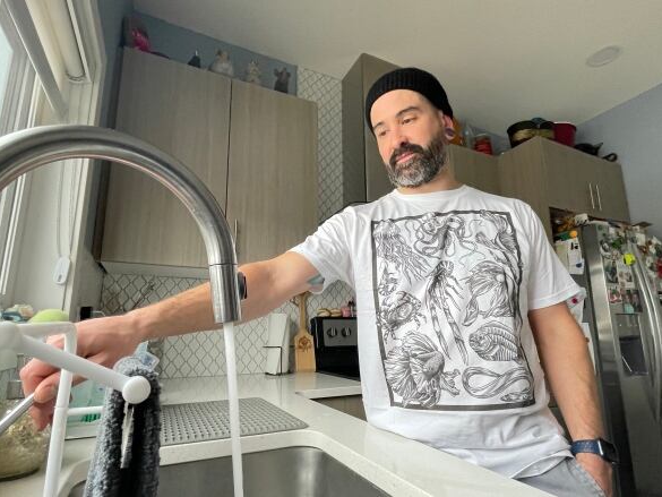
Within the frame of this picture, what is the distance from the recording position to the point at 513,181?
2513 millimetres

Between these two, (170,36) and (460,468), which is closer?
(460,468)

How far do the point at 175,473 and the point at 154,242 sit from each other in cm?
102

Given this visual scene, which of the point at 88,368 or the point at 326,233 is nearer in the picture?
the point at 88,368

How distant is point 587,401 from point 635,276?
1508 mm

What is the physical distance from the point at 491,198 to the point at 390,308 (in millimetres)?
408

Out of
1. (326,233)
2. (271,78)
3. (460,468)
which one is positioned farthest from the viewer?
(271,78)

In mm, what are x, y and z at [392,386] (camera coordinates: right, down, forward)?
(130, 294, 852)

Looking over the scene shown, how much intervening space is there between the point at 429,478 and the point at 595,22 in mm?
2426

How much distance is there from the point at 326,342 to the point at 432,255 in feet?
3.59

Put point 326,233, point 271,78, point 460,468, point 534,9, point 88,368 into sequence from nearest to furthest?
point 88,368
point 460,468
point 326,233
point 534,9
point 271,78

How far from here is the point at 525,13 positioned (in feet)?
6.47

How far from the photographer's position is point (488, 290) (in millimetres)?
879

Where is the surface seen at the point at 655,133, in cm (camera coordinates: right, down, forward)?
(207, -74, 256)

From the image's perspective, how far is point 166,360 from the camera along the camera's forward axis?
69.4 inches

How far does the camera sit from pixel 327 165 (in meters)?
2.38

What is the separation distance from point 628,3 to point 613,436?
80.1 inches

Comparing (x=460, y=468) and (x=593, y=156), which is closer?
(x=460, y=468)

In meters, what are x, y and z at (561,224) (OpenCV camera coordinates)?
(1.34, -0.14, 2.32)

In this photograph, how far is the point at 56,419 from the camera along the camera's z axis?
0.30m

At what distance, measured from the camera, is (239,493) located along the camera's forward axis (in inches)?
12.5

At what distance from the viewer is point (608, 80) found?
2516 mm

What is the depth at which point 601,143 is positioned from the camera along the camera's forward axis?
2.84 metres
